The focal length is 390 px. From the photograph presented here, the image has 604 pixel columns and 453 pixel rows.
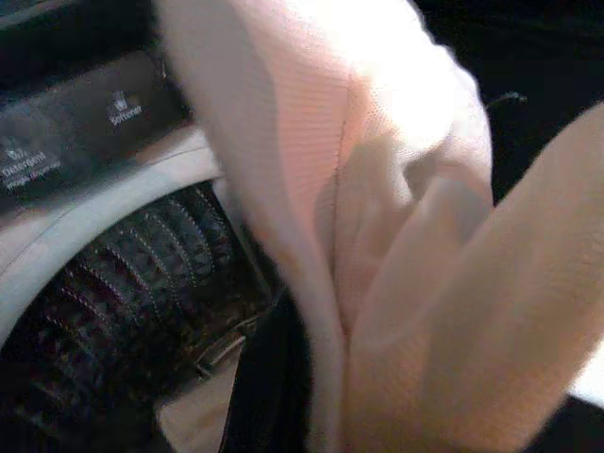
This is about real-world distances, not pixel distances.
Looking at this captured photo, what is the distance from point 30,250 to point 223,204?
0.235 m

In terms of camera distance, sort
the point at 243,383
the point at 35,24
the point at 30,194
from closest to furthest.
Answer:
the point at 243,383, the point at 35,24, the point at 30,194

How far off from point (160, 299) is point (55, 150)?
11.48 inches

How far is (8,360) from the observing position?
1.246 feet

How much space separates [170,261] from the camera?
20.74 inches

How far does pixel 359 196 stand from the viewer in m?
0.078

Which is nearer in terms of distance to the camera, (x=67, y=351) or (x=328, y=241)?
(x=328, y=241)

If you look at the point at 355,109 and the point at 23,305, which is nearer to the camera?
the point at 355,109

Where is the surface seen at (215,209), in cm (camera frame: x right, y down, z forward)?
(-12.3, -2.2, 52.5)

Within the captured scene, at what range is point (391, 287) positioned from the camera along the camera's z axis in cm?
6.3

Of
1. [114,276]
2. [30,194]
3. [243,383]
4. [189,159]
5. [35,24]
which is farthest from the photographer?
[114,276]

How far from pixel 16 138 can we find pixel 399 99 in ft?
0.968

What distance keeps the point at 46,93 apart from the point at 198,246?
0.316 meters

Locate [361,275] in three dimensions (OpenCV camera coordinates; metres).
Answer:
(0.010, 0.009, 0.068)

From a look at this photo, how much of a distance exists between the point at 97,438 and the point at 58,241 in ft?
0.947

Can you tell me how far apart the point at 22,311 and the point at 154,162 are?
0.187 meters

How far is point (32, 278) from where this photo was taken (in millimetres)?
339

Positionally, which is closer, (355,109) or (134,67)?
(355,109)

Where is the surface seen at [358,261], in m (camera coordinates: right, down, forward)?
(0.010, 0.007, 0.071)

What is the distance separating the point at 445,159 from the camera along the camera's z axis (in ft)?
0.295

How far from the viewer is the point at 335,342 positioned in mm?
63

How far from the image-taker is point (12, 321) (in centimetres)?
35.4

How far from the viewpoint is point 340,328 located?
2.55 inches
